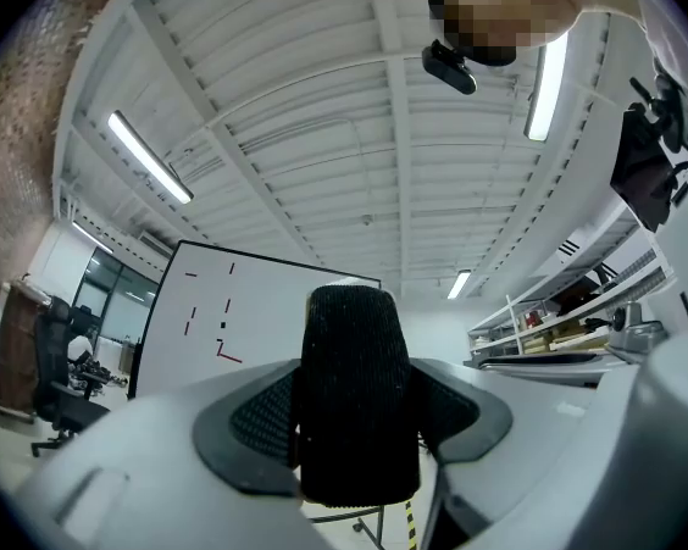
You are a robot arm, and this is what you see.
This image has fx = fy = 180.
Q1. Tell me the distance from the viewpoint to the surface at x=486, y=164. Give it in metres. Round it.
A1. 1.40 m.

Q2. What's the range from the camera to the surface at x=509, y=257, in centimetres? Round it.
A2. 272 cm.

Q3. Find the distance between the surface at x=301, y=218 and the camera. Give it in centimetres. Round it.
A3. 243 cm.

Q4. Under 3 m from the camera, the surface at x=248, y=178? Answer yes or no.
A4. Yes.

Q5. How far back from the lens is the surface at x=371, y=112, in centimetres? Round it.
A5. 120 cm.

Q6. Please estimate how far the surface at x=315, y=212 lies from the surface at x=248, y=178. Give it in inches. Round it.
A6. 36 in.

